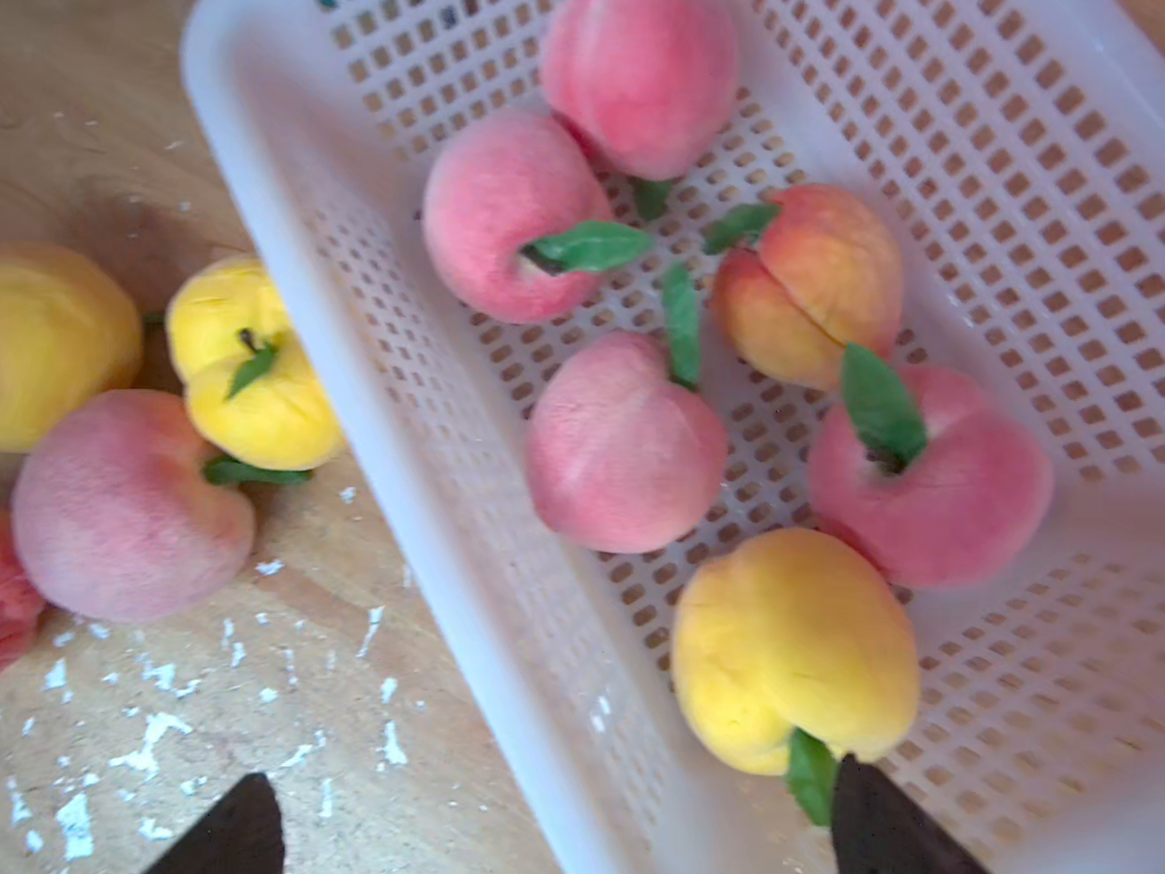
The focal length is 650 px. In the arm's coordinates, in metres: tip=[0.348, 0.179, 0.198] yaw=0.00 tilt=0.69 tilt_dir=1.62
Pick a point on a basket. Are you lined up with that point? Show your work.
Basket: at (1057, 120)
Spot straight below the gripper: (574, 698)
Offset right in the picture: about 0.165 m
Offset up in the picture: about 0.177 m
Picture right, in the arm's axes = (cos(yaw), sin(yaw)) = (cos(0.00), sin(0.00)) = (1.000, 0.000)
Picture up, in the arm's axes = (-sin(yaw), cos(yaw)) = (0.000, 1.000)
Move = offset right * picture right + offset up * picture up = 0.165 * (1.000, 0.000) + 0.177 * (0.000, 1.000) = (0.165, 0.177) m
Goal = tip + move = (0.348, 0.179) + (0.165, 0.177) = (0.513, 0.356) m
Distance to move = sqrt(0.165^2 + 0.177^2) = 0.242 m
Lined up (within 0.02 m)? 0.242 >= 0.02, so no
